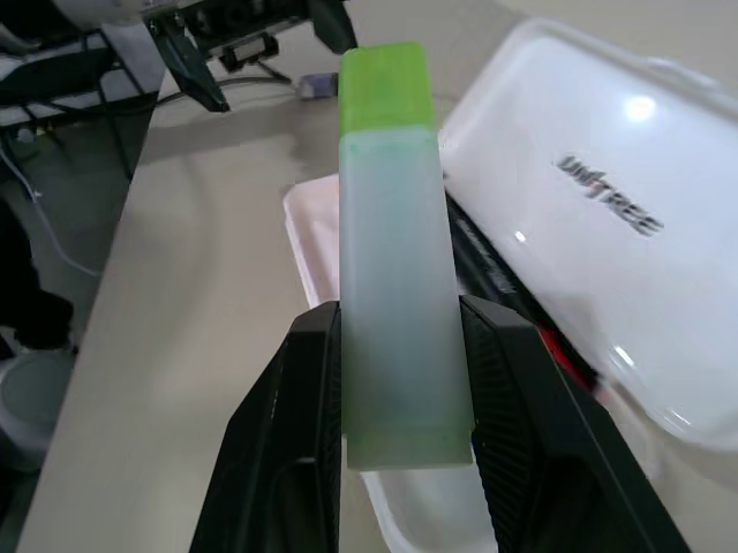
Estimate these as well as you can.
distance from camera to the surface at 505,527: 0.067m
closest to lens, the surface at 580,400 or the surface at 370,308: the surface at 580,400
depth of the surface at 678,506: 0.139m
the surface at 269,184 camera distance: 0.289m
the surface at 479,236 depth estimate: 0.216m
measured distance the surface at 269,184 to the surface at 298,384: 0.241m
